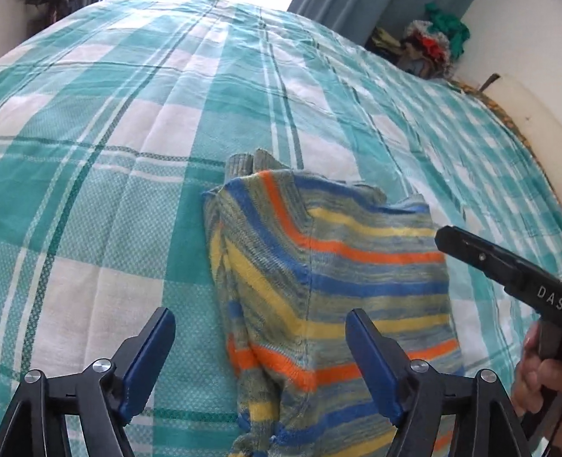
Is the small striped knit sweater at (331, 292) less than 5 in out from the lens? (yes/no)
No
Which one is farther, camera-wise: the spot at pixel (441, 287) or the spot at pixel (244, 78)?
spot at pixel (244, 78)
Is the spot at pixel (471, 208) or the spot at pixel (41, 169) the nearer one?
spot at pixel (41, 169)
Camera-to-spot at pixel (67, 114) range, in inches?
7.0
